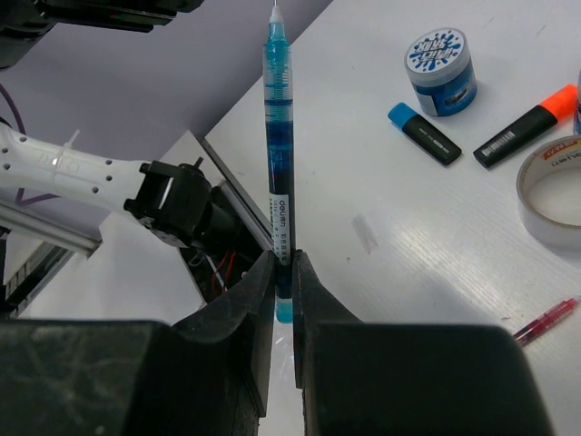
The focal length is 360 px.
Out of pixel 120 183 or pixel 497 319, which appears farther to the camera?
pixel 120 183

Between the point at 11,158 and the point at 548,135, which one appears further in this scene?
the point at 11,158

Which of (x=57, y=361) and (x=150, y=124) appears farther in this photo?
(x=150, y=124)

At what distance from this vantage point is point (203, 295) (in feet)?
1.61

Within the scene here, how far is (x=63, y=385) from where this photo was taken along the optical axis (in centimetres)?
3.1

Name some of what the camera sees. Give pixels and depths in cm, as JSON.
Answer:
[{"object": "orange highlighter", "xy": [522, 127], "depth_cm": 34.2}, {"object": "red pen", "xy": [545, 322], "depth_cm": 27.6}, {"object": "blue highlighter", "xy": [424, 134], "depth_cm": 39.7}]

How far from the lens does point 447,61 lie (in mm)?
355

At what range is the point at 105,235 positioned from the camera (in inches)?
27.45

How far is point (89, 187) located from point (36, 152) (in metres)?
0.07

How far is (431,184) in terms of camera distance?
15.06 inches

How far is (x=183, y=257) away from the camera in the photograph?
545mm

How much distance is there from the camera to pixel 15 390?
3.1 cm

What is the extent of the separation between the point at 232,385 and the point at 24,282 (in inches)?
38.49

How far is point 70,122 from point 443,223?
0.60 m

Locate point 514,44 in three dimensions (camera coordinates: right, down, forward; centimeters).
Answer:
(24.7, -19.6, 40.4)

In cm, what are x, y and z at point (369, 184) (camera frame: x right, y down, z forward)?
(8.4, -3.6, 42.5)

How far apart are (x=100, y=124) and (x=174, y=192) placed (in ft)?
1.09

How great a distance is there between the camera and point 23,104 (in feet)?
1.78
